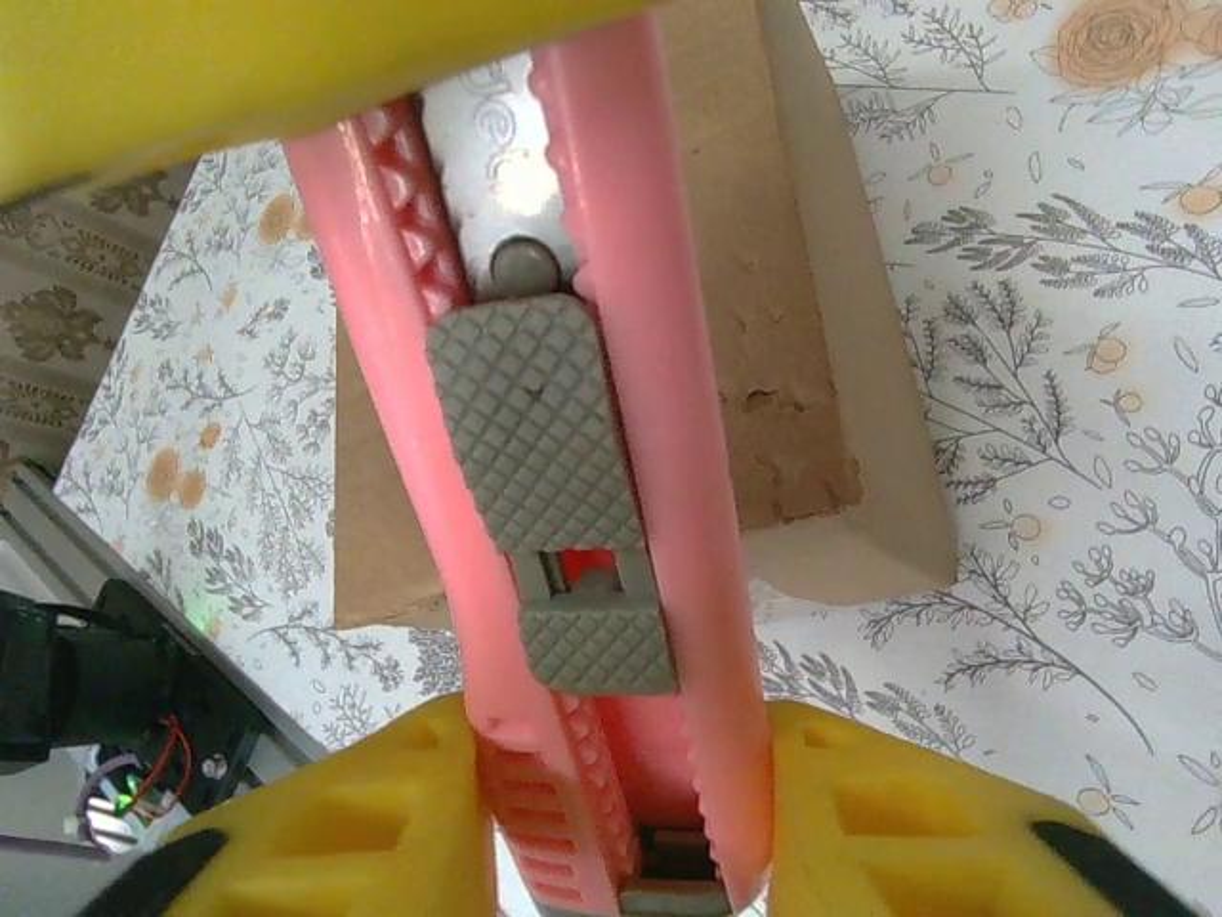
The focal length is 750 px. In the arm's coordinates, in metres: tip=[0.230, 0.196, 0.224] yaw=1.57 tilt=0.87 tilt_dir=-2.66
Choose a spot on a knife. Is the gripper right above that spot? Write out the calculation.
Knife: at (573, 478)
Going straight down, the gripper lands at: (626, 742)
Gap right in the image ≈ 0.012 m, ignoring height (the point only appears left of the landing spot because of the viewpoint)
Gap up in the image ≈ 0.025 m
Image right, in the arm's axes = (cos(yaw), sin(yaw)) = (cos(1.57), sin(1.57)) = (0.001, 1.000)
Image up, in the arm's axes = (-sin(yaw), cos(yaw)) = (-1.000, 0.001)
Move = gap right × image right + gap up × image up = 0.012 × (0.001, 1.000) + 0.025 × (-1.000, 0.001) = (-0.025, 0.012) m
Target = tip + move = (0.230, 0.196) + (-0.025, 0.012) = (0.205, 0.208) m
Length of the move = √((-0.025)² + 0.012²) = 0.028 m
Lined up (within 0.02 m)? 0.028 ≥ 0.02, so no
